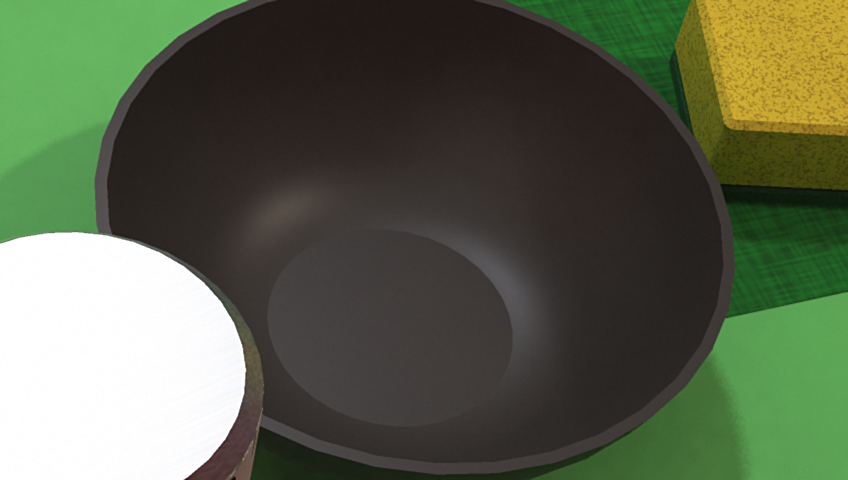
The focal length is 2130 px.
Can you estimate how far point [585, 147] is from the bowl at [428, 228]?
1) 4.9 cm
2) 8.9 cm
1
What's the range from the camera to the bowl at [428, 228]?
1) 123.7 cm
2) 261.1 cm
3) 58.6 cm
3
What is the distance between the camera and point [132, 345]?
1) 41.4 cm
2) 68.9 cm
1
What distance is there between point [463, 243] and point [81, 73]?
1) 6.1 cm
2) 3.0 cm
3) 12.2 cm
3
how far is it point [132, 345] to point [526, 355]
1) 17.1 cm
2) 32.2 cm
1
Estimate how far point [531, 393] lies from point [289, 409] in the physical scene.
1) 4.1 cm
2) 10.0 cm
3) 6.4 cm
3
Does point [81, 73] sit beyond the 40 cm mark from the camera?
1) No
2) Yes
2
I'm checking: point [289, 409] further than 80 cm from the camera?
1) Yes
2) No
2
